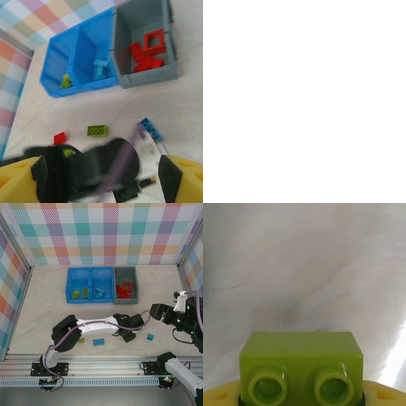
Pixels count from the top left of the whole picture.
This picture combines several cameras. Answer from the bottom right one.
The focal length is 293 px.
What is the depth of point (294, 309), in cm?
12.5
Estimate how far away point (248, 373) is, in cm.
7.6
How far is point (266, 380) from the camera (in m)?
0.076
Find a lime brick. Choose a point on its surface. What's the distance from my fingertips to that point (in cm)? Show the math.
Where the fingertips would meet: pixel (302, 399), depth ~ 9.3 cm
Lime brick: pixel (302, 370), depth ~ 7.6 cm
Forward = object depth - fingertip depth = 7.6 - 9.3 = -1.7 cm
Right of the fingertips ~ 0.0 cm
Down from the fingertips ~ -1.4 cm
Straight-line distance = sqrt(forward**2 + right**2 + down**2) = sqrt((-1.7)**2 + 0.0**2 + (-1.4)**2) = 2.2 cm
